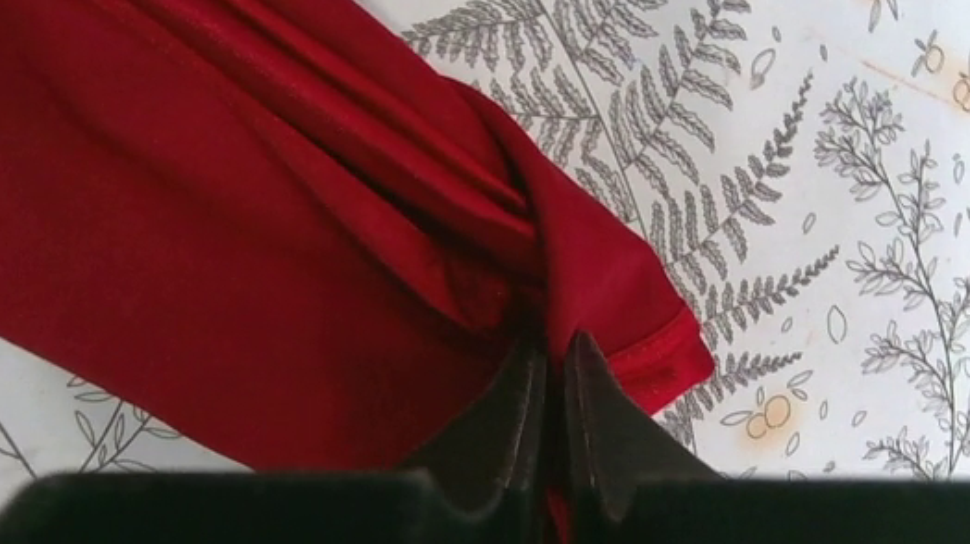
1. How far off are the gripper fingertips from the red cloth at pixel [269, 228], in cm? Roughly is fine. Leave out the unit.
6
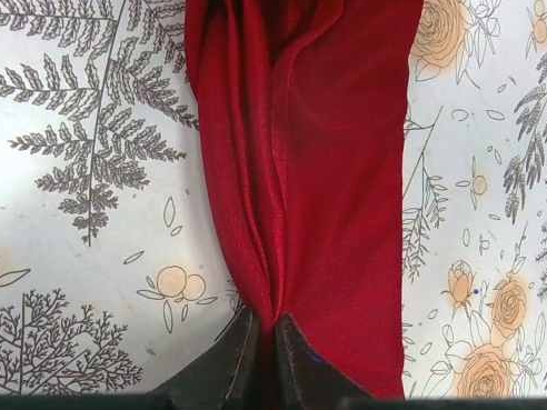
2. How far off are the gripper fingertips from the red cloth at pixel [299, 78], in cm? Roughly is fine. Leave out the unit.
8
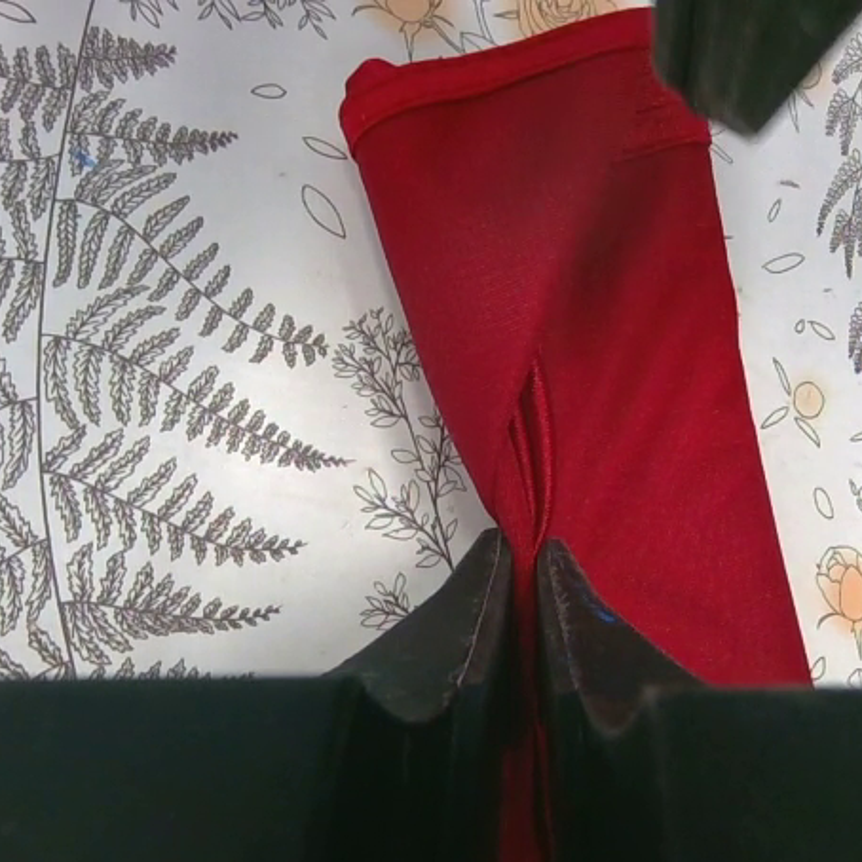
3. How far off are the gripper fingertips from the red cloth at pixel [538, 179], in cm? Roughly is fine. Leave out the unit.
7
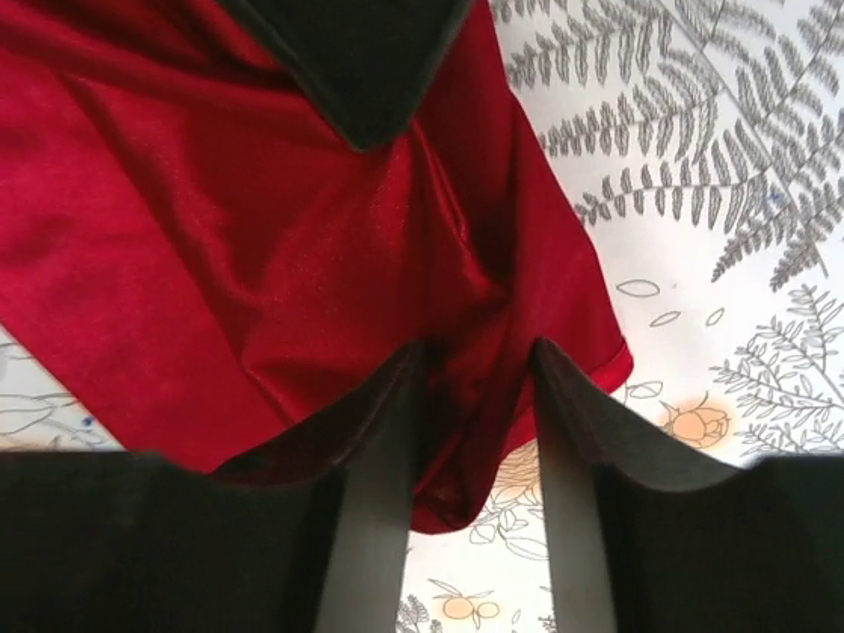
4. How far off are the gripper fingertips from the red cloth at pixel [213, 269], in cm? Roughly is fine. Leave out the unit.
7
